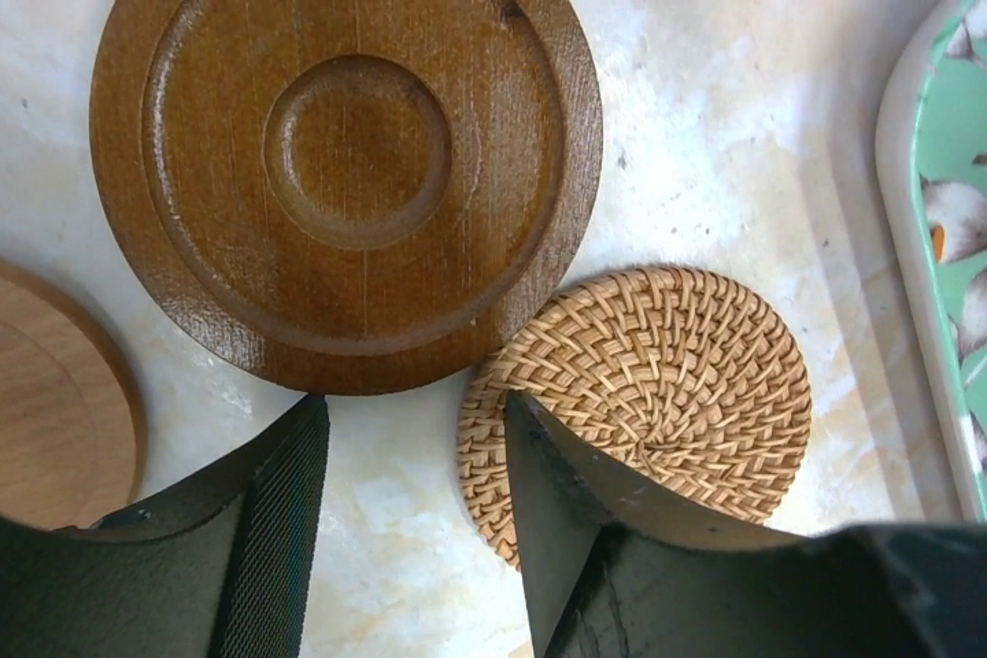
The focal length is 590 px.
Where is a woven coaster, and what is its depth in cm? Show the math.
Location: (658, 357)
Opposite edges: (458, 438), (806, 377)
Apparent size = sqrt((806 - 458)^2 + (438 - 377)^2) = 353 px
Physical size ≈ 9.5 cm
Depth = focal length * physical size / apparent size = 590 * 9.5 / 353 = 15.9 cm
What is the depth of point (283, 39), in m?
0.120
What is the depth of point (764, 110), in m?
0.143
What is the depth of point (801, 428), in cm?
16.2
